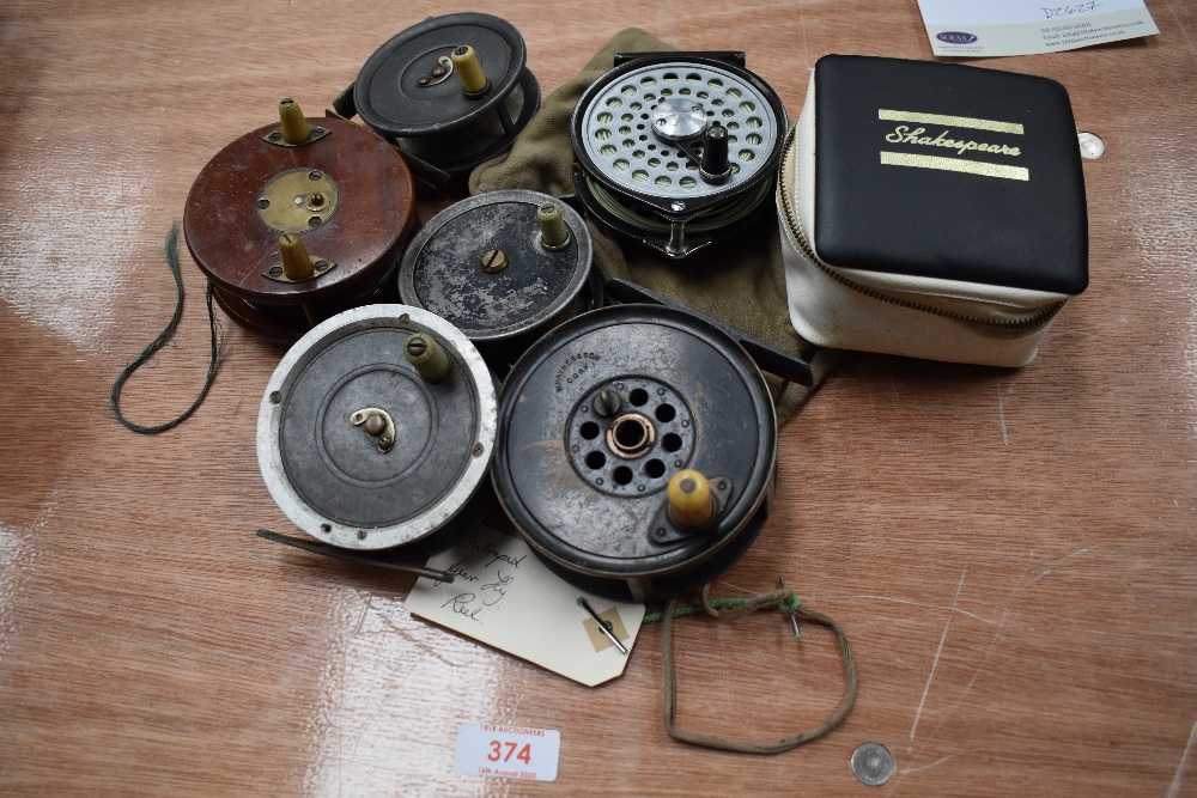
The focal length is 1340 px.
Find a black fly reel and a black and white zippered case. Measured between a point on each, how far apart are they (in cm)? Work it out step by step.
Black fly reel: at (636, 451), depth ≈ 48.9 cm
Black and white zippered case: at (933, 211), depth ≈ 51.0 cm
Offset in the image plane ≈ 14.6 cm
Depth offset = 51.0 − 48.9 = 2.1 cm
Distance = √(offset in the image plane² + depth offset²) = √(14.6² + 2.1²) = 14.8 cm
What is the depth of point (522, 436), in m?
0.50
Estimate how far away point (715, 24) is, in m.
0.68
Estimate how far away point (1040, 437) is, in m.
0.53
